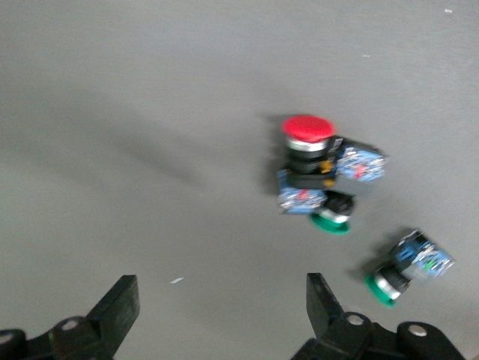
In the camera picture, the vertical way to aim at the red-capped button at pixel x=311, y=129 is up.
With respect to the gripper tips, the lateral displacement of the red-capped button at pixel x=311, y=129 is 6.2 centimetres right.
The forward distance from the fingertips along the approach axis to the red-capped button at pixel x=311, y=129 is 5.8 centimetres.
